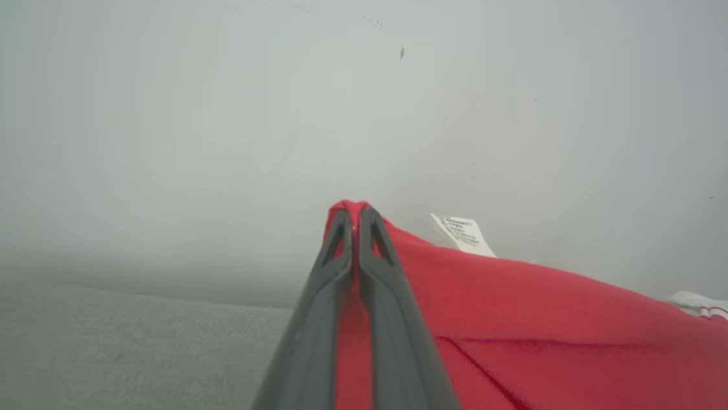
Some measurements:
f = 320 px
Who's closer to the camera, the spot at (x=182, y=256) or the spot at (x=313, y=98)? The spot at (x=313, y=98)
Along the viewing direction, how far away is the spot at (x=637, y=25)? 0.335 meters
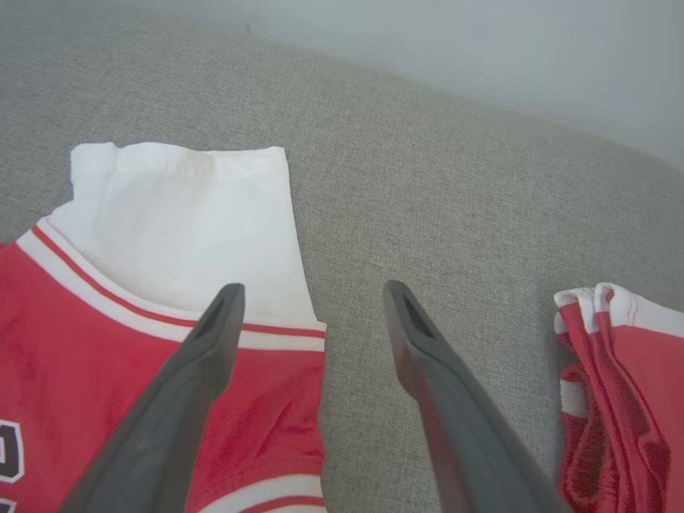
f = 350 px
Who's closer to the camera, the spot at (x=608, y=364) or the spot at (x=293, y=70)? The spot at (x=608, y=364)
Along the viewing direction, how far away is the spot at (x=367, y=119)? 0.267 meters
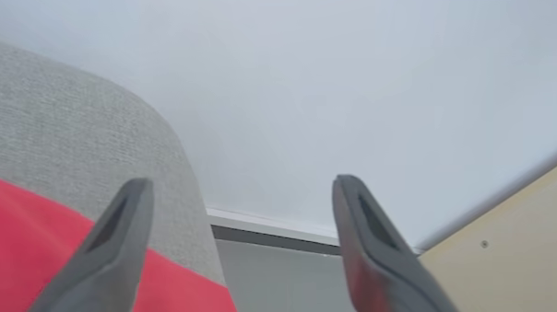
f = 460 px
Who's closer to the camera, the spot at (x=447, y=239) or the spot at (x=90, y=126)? The spot at (x=90, y=126)
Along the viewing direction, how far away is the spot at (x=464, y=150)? 0.789 meters
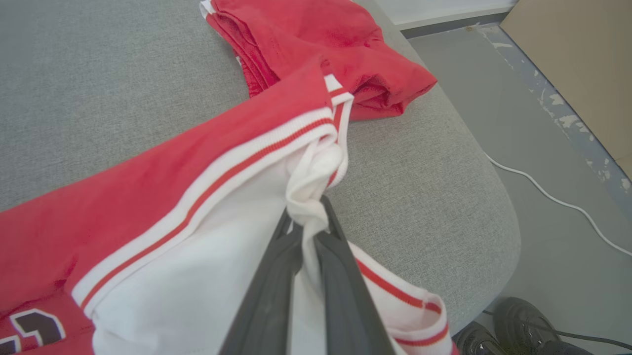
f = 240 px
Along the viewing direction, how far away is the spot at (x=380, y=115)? 0.222 meters
